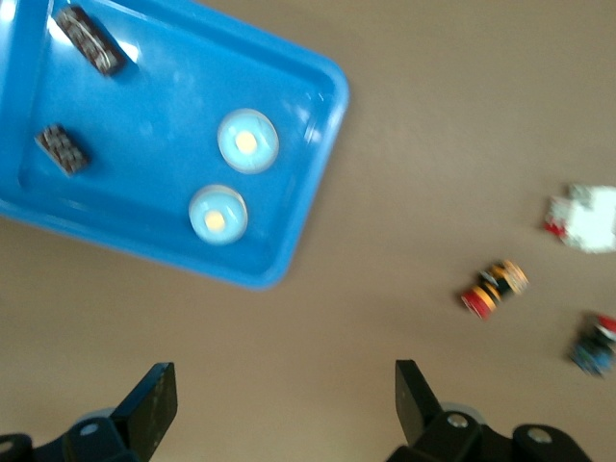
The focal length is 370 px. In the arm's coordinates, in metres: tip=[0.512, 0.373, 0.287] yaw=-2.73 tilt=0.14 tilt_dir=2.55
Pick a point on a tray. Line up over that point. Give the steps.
Tray: pixel (146, 122)
Where the gripper would land: (280, 230)
Error right in the picture ≈ -0.142 m
Error up in the picture ≈ 0.121 m
Picture right, in the arm's axes = (cos(yaw), sin(yaw)) = (cos(-2.73), sin(-2.73)) = (-0.916, -0.400)
Picture up, in the arm's axes = (-sin(yaw), cos(yaw)) = (0.400, -0.916)
Move = error right × picture right + error up × picture up = -0.142 × (-0.916, -0.400) + 0.121 × (0.400, -0.916) = (0.178, -0.054) m
Goal = tip + move = (0.512, 0.373) + (0.178, -0.054) = (0.690, 0.319) m
Length of the move = √(0.178² + (-0.054)²) = 0.186 m
Lined up before moving (within 0.02 m)? 0.186 ≥ 0.02, so no
